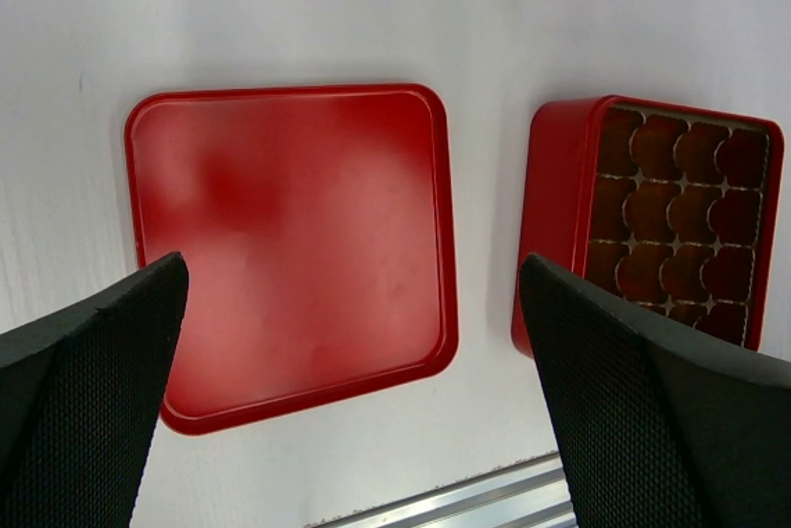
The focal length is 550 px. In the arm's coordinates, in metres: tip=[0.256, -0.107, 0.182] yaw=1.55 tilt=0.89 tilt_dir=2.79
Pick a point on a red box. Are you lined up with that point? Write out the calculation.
Red box: at (651, 196)
Going straight down, the gripper lands at: (243, 222)
Gap right in the image ≈ 0.261 m
Gap up in the image ≈ 0.012 m
Image right, in the arm's axes = (cos(yaw), sin(yaw)) = (cos(1.55), sin(1.55)) = (0.021, 1.000)
Image up, in the arm's axes = (-sin(yaw), cos(yaw)) = (-1.000, 0.021)
Move = gap right · image right + gap up · image up = 0.261 · (0.021, 1.000) + 0.012 · (-1.000, 0.021) = (-0.007, 0.261) m
Target = tip + move = (0.256, -0.107) + (-0.007, 0.261) = (0.249, 0.154) m
Length of the move = √((-0.007)² + 0.261²) = 0.261 m
Lined up (within 0.02 m)? 0.261 ≥ 0.02, so no
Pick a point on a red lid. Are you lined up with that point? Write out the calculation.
Red lid: at (300, 199)
Going straight down, the gripper lands at: (243, 222)
Gap right in the image ≈ 0.033 m
Gap up in the image ≈ 0.013 m
Image right, in the arm's axes = (cos(yaw), sin(yaw)) = (cos(1.55), sin(1.55)) = (0.021, 1.000)
Image up, in the arm's axes = (-sin(yaw), cos(yaw)) = (-1.000, 0.021)
Move = gap right · image right + gap up · image up = 0.033 · (0.021, 1.000) + 0.013 · (-1.000, 0.021) = (-0.012, 0.033) m
Target = tip + move = (0.256, -0.107) + (-0.012, 0.033) = (0.244, -0.074) m
Length of the move = √((-0.012)² + 0.033²) = 0.035 m
Lined up (within 0.02 m)? 0.035 ≥ 0.02, so no
